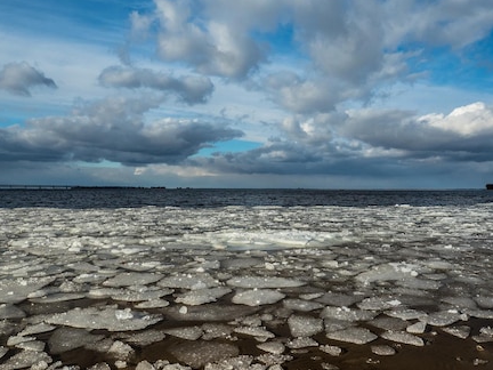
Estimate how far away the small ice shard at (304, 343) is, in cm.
287.7
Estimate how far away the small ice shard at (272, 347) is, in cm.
279.7
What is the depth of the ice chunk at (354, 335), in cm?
301.6
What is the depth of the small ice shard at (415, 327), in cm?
314.5
